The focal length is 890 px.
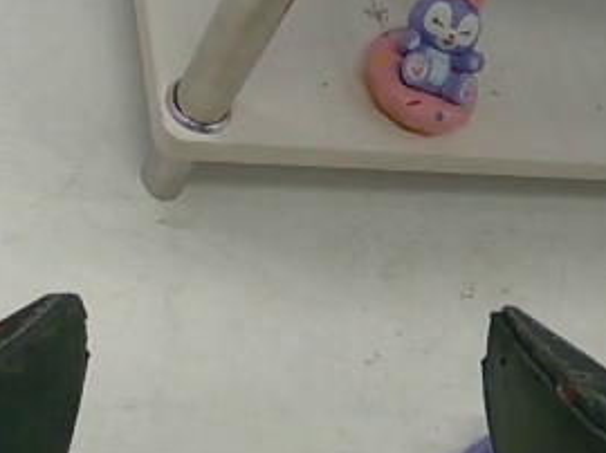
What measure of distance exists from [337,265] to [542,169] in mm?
124

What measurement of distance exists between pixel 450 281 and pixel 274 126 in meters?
0.147

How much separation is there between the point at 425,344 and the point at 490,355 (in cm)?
32.5

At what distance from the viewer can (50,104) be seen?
44.1cm

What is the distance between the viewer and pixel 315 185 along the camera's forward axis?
485mm

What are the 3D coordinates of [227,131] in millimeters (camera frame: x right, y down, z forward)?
(-33, -43, 395)

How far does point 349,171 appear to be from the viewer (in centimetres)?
49.9

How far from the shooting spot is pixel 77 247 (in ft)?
1.354

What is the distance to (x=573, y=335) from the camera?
510mm

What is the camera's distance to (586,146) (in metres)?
0.491

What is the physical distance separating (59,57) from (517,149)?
0.244 meters

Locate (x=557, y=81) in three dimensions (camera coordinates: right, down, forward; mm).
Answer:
(147, -84, 507)

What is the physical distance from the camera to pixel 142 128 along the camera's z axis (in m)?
0.457

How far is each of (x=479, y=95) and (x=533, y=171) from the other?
5.1cm

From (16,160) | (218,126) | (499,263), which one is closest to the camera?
(218,126)

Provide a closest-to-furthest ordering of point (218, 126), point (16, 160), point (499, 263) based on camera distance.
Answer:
point (218, 126), point (16, 160), point (499, 263)

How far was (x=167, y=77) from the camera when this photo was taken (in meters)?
0.394

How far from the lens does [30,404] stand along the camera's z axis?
12.1 centimetres

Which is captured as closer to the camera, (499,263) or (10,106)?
(10,106)

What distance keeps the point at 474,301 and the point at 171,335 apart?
0.579 feet

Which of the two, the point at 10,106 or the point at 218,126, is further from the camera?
the point at 10,106

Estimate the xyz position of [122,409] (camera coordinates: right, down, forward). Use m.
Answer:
(-0.079, 0.080, 0.387)

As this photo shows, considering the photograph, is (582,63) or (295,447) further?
(582,63)
